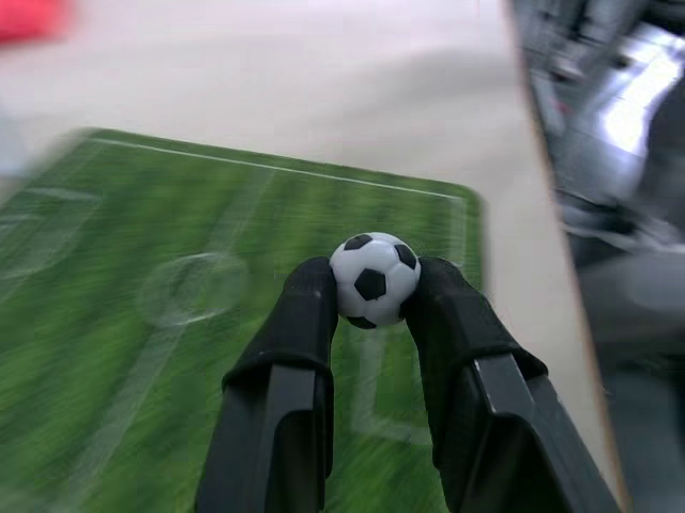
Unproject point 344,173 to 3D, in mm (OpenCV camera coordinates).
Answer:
(1, -46, 228)

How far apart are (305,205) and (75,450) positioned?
13.4cm

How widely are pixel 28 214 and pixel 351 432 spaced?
188 mm

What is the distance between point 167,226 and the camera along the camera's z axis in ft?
0.65

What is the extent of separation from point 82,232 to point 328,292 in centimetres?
16.4

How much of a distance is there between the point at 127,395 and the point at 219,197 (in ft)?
0.35

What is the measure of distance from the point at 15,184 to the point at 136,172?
0.06m

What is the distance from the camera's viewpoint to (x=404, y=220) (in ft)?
0.66

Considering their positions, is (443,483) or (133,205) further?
(133,205)

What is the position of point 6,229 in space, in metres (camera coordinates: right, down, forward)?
(-0.158, -0.014, 0.196)

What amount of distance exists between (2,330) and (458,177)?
21.5 cm

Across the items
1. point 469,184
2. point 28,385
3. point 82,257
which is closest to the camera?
point 28,385

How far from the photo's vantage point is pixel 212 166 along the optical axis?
9.17 inches

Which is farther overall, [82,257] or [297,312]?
[82,257]

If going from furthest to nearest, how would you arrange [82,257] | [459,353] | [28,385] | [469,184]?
[469,184] → [82,257] → [28,385] → [459,353]

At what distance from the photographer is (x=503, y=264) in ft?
0.60

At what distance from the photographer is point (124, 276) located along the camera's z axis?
176 mm

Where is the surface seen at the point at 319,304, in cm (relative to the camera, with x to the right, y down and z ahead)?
(-0.4, 0.8, 7.6)

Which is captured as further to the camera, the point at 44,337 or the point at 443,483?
the point at 44,337

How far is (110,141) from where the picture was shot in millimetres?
250

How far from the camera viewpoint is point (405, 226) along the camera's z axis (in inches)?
7.80

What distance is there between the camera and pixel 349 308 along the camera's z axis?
9.2cm

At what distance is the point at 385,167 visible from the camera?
23.4 centimetres
